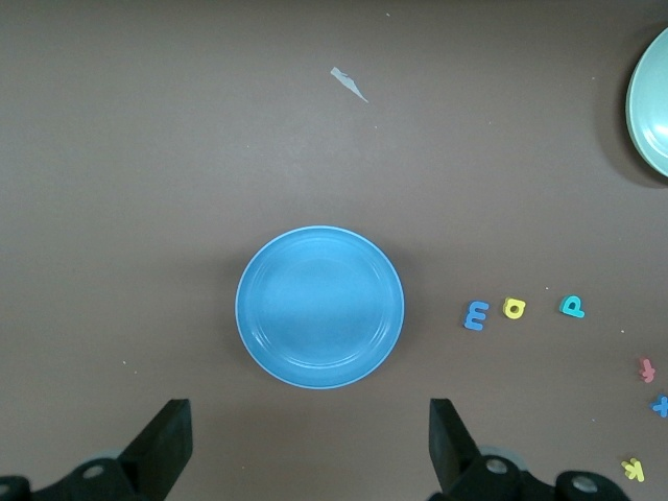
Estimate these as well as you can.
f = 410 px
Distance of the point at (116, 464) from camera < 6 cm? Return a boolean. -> false
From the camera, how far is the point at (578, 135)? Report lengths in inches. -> 19.2 in
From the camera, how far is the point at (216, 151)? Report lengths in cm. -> 46.5 cm
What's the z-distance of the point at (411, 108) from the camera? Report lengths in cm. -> 47.1 cm
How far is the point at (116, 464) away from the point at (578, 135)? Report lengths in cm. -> 55.7 cm
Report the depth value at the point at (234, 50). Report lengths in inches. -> 17.7 in
